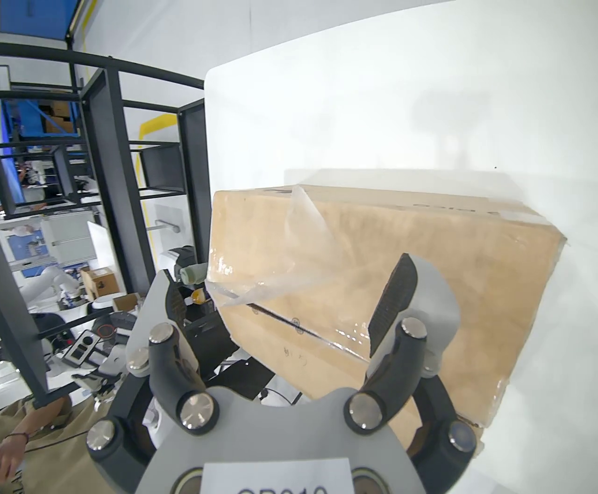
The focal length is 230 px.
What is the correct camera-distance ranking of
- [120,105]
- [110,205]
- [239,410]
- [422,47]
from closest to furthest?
[239,410] < [422,47] < [120,105] < [110,205]

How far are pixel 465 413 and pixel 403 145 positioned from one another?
27.9 cm

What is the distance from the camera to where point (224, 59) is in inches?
49.02

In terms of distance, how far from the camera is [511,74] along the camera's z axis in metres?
0.199

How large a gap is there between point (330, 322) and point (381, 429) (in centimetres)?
15.1

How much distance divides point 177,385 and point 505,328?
16.8 cm

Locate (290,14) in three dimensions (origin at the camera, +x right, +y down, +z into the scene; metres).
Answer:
(-0.011, -1.056, 0.955)

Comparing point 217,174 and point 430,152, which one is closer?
point 430,152

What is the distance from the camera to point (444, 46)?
0.742ft

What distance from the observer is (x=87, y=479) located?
437 mm

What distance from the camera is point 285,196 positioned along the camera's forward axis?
8.62 inches

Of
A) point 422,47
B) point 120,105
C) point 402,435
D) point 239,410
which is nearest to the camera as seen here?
point 239,410

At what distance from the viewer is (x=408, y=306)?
7.6 centimetres

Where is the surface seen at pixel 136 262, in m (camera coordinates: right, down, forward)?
(-0.453, 0.050, 0.643)

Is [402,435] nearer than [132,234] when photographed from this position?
Yes

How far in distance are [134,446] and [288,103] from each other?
1.410 feet

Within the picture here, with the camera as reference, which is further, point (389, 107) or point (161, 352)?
point (389, 107)

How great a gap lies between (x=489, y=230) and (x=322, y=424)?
0.134 meters

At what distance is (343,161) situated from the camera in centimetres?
34.0

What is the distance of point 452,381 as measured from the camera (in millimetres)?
144

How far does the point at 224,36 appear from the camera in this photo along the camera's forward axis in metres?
1.202

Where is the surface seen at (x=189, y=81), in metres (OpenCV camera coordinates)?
(-0.297, -0.470, 0.619)

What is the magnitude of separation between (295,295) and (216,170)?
44.0cm
